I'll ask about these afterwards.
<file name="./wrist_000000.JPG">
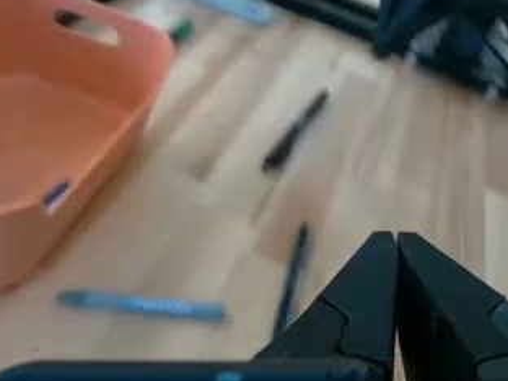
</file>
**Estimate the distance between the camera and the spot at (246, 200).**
It's 39.3 cm away.

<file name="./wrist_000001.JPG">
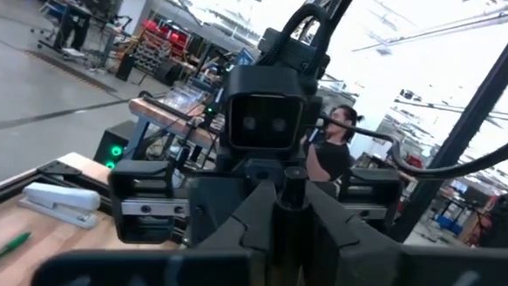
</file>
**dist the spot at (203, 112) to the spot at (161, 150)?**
Looks like 110.1 cm.

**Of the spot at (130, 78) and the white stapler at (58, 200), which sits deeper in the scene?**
The farther one is the spot at (130, 78).

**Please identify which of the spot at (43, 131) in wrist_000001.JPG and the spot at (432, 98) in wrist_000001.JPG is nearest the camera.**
It's the spot at (43, 131) in wrist_000001.JPG.

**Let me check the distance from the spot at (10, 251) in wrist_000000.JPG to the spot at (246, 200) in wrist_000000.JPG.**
It comes to 16.0 cm.

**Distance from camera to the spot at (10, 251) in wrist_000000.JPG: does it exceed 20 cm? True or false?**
True.

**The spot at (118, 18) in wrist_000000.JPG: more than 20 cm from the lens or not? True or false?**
True.

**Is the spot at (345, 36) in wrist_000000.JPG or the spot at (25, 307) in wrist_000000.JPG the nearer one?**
I'd say the spot at (25, 307) in wrist_000000.JPG.

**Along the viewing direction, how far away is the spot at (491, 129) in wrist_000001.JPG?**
Somewhere near 364.3 cm.

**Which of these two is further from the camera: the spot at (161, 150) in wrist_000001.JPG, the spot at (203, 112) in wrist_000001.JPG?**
The spot at (161, 150) in wrist_000001.JPG lies farther out.

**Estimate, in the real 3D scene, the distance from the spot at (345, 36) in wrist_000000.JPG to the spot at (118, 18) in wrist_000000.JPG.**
Around 32.2 cm.

